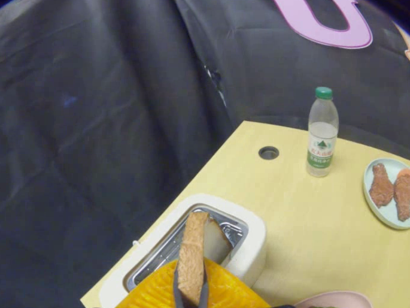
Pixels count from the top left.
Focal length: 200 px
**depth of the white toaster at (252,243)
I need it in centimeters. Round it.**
17 centimeters

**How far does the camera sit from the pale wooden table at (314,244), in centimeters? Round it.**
28 centimeters

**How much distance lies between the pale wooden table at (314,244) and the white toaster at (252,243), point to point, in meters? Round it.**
0.21 meters

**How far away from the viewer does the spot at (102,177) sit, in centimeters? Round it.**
52 centimeters

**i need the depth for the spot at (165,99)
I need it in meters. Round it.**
0.62 meters

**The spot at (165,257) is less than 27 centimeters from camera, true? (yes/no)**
Yes

